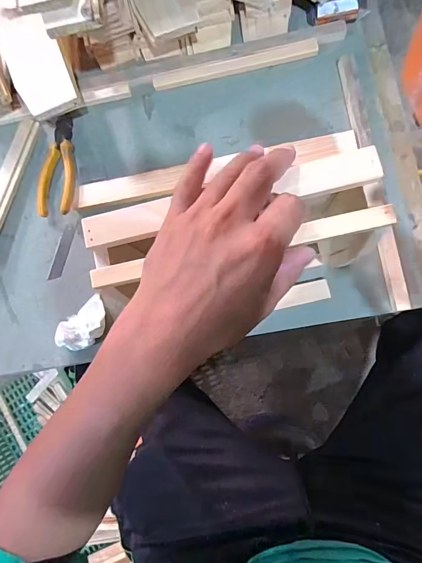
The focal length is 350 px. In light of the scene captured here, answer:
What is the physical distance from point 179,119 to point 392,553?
1.889 feet

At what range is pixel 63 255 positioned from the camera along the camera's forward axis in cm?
49.1

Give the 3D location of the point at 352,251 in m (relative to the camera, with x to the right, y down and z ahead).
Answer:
(0.176, -0.037, 0.436)

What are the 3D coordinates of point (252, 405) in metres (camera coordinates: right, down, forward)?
(0.109, 0.324, 0.917)

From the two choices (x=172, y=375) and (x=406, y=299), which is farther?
(x=406, y=299)

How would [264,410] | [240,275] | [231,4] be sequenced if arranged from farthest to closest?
[264,410] > [231,4] > [240,275]

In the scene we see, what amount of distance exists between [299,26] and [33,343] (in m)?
0.565

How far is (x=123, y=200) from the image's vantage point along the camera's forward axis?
484 millimetres

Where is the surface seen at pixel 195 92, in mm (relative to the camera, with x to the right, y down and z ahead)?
(-22, -264, 490)

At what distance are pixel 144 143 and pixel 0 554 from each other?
0.463 meters

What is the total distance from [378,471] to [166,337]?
0.345m

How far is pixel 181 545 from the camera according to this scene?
39.3 centimetres

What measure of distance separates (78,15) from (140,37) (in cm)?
14.8

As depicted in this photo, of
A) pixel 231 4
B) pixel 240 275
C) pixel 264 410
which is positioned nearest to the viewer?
pixel 240 275

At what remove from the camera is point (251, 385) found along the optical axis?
925 millimetres

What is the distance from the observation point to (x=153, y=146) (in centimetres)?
49.5

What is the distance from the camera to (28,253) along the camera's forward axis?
1.616ft

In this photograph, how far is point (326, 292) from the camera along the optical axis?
44.4 cm

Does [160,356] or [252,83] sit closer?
[160,356]

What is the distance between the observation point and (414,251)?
44.6 centimetres

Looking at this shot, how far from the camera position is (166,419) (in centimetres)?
47.6

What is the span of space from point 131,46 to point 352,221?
424mm

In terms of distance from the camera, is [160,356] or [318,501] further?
[318,501]
